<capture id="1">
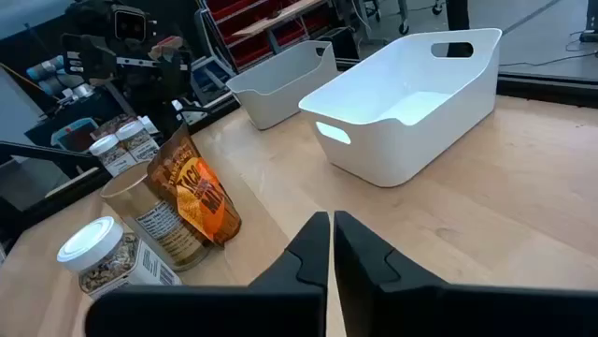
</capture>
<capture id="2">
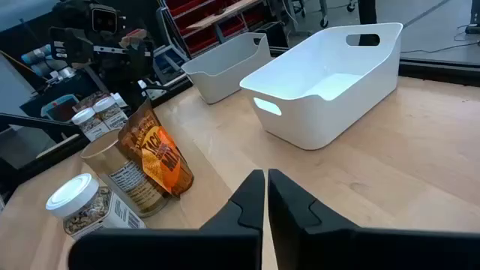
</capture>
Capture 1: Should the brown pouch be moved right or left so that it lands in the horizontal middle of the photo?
Right
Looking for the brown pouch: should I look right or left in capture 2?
Left
